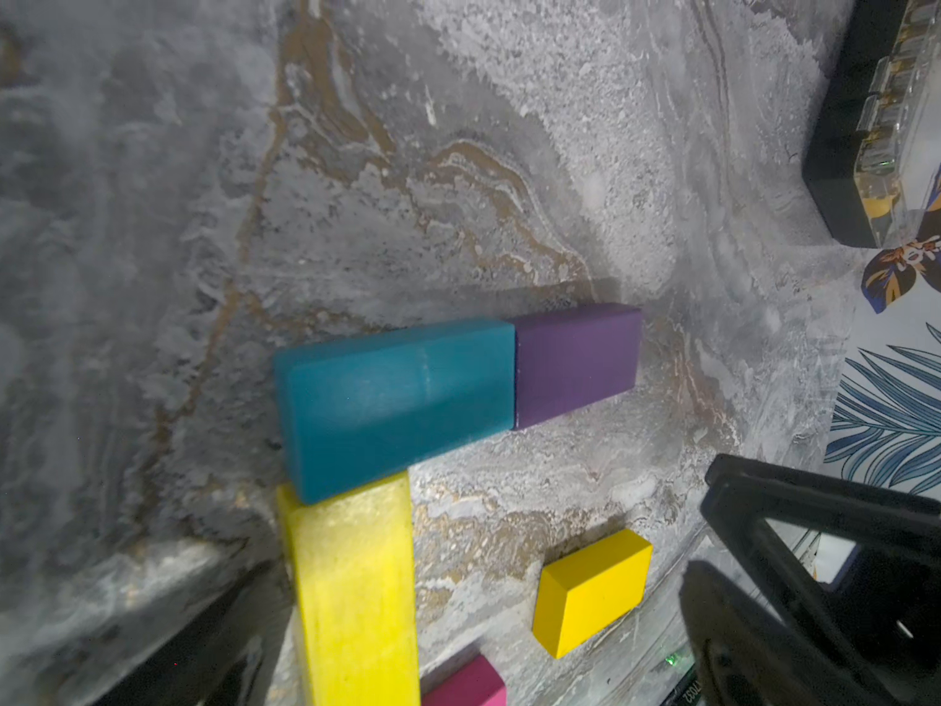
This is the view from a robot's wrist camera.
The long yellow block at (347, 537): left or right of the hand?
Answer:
left
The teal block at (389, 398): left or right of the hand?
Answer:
left
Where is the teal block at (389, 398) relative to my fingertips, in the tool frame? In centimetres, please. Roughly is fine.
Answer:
2 centimetres left, 4 centimetres up, 2 centimetres forward
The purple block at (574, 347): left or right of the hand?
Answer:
right
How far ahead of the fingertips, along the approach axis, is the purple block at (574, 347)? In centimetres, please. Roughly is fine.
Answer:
5 centimetres
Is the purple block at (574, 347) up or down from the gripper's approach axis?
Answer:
up
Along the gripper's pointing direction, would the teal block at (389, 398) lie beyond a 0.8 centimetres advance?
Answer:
yes
